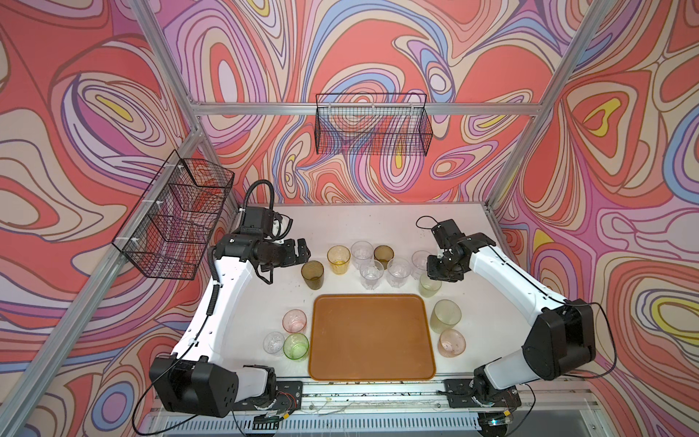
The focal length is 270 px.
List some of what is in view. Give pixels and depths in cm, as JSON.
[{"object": "clear glass", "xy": [399, 269], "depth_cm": 96.9}, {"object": "small clear glass", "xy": [273, 342], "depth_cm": 81.6}, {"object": "clear glass", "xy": [371, 270], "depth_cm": 97.8}, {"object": "brown plastic tray", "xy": [355, 337], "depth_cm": 85.5}, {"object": "bright green glass", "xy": [295, 346], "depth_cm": 83.4}, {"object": "brown glass back", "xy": [384, 254], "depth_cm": 99.3}]
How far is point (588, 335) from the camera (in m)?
0.443
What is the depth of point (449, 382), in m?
0.769
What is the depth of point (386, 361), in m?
0.803
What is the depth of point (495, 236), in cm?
112.0
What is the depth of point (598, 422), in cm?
71.9
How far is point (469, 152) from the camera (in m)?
1.063
